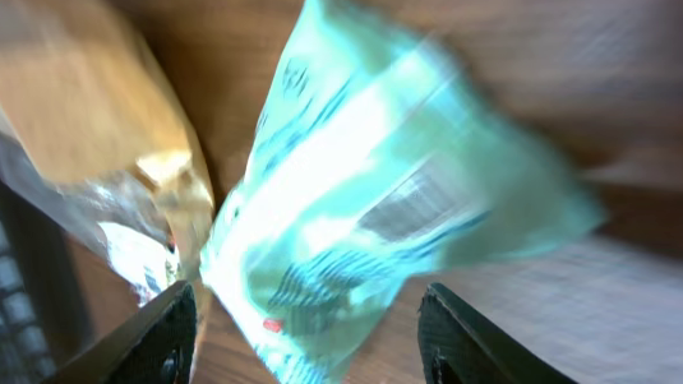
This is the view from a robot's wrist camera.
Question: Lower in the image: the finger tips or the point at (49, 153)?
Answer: In the image, the finger tips appear lower than the point at (49, 153).

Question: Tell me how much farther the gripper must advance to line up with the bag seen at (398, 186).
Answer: It's 13 millimetres.

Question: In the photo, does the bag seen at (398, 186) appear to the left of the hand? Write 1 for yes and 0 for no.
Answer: 0

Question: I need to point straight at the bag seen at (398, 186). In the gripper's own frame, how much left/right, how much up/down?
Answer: You'd move 22 millimetres right and 24 millimetres up.

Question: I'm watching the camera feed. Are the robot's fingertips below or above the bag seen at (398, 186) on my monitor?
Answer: In the shot, the robot's fingertips are below the bag seen at (398, 186).

